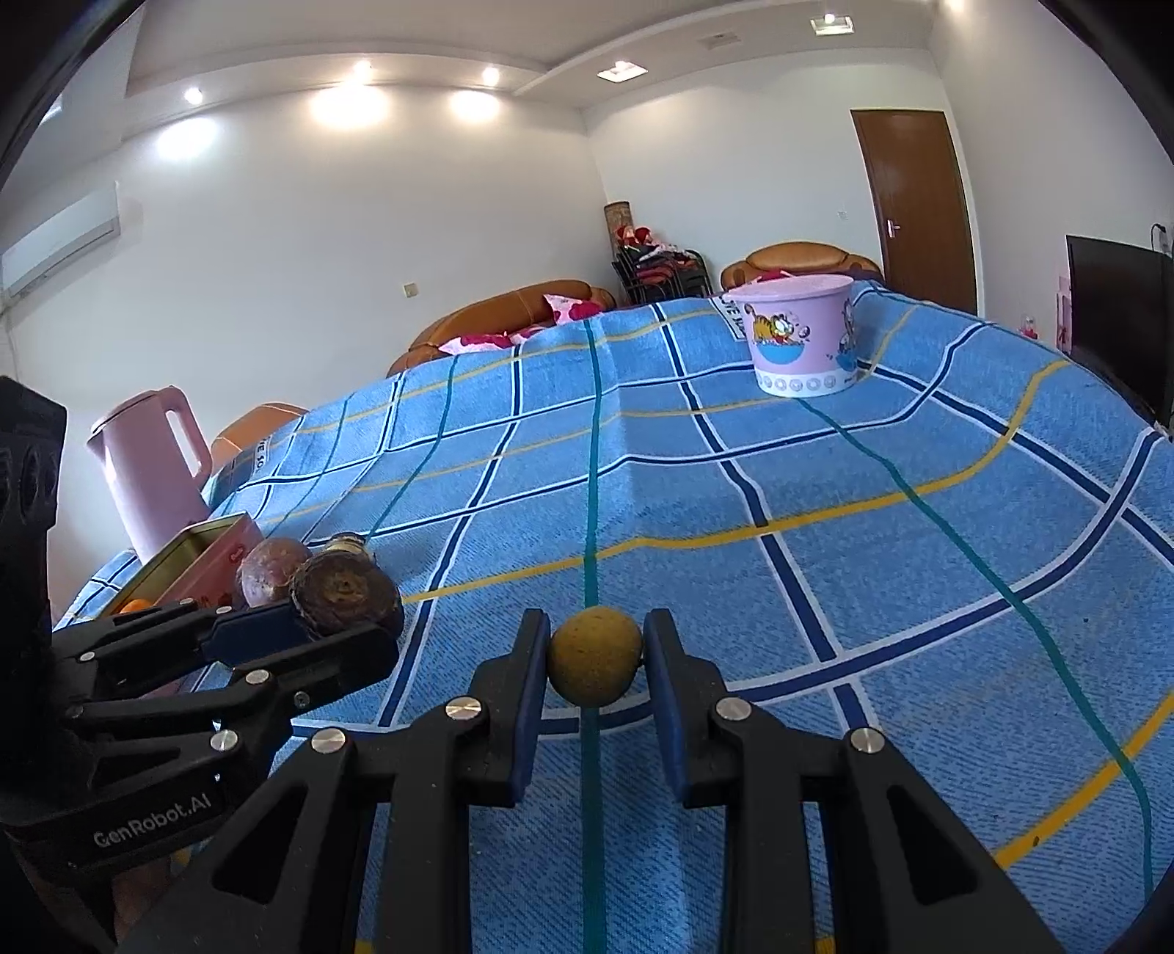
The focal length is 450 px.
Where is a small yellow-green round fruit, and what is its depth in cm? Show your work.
Position in the image: (593, 654)
Edges: (551, 639), (635, 673)
Size in the image = √((635 - 551)² + (673 - 639)²) = 91 px
Physical size ≈ 2.2 cm
Depth = focal length · physical size / size in the image = 450 · 2.2 / 91 = 10.9 cm
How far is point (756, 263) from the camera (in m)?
3.183
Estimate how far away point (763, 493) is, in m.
0.205
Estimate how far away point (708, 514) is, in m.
0.201
